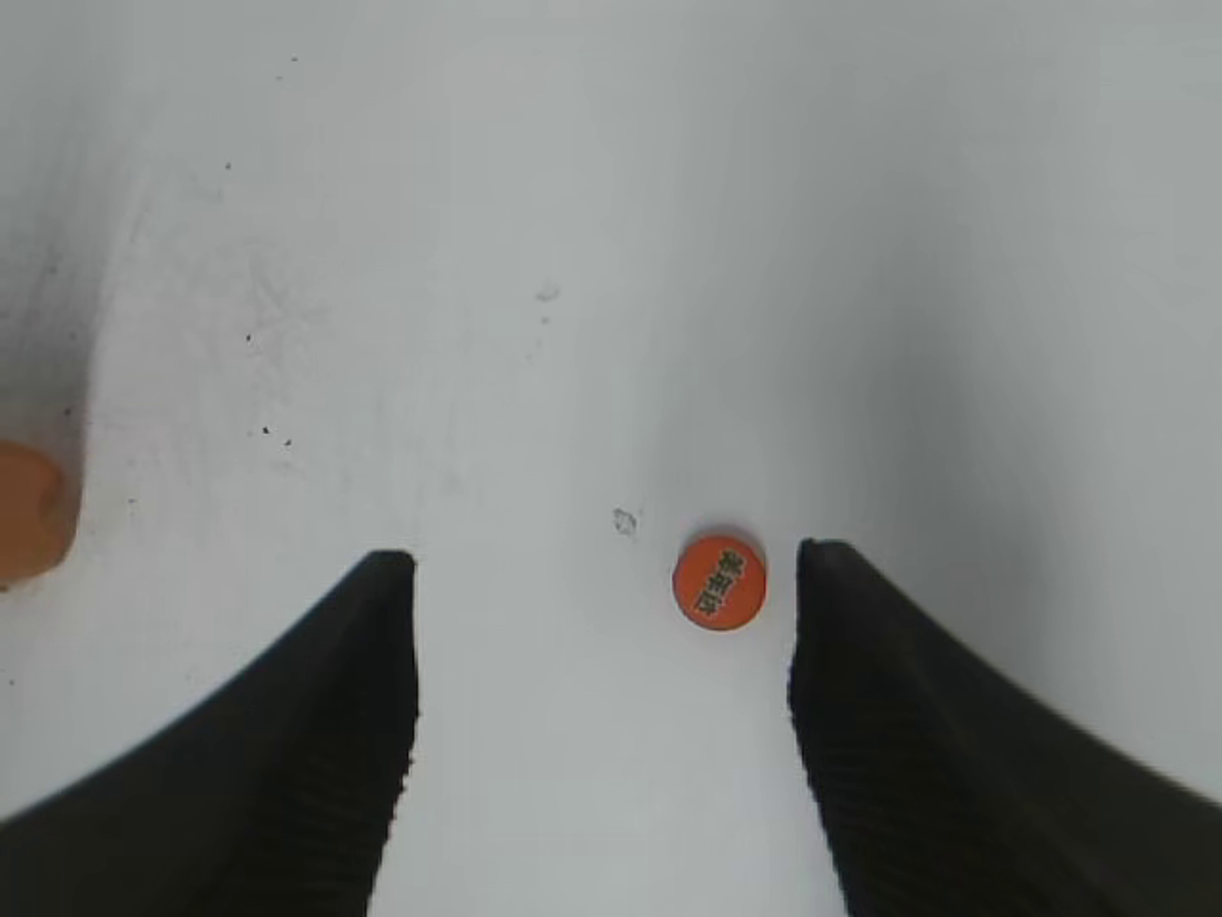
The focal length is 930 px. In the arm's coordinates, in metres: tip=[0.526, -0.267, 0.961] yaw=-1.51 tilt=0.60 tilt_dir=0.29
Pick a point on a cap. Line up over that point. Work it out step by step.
Cap: pixel (718, 579)
Where the gripper would land: (682, 589)
Gap right in the image: about 0.011 m
Gap up in the image: about 0.002 m
Image right, in the arm's axes = (cos(yaw), sin(yaw)) = (cos(-1.51), sin(-1.51)) = (0.061, -0.998)
Image up, in the arm's axes = (-sin(yaw), cos(yaw)) = (0.998, 0.061)
Move = gap right * image right + gap up * image up = 0.011 * (0.061, -0.998) + 0.002 * (0.998, 0.061) = (0.003, -0.011) m
Goal = tip + move = (0.526, -0.267) + (0.003, -0.011) = (0.529, -0.278) m
Distance to move = sqrt(0.003^2 + (-0.011)^2) = 0.011 m
Lined up already (within 0.02 m)? 0.011 < 0.02, so yes
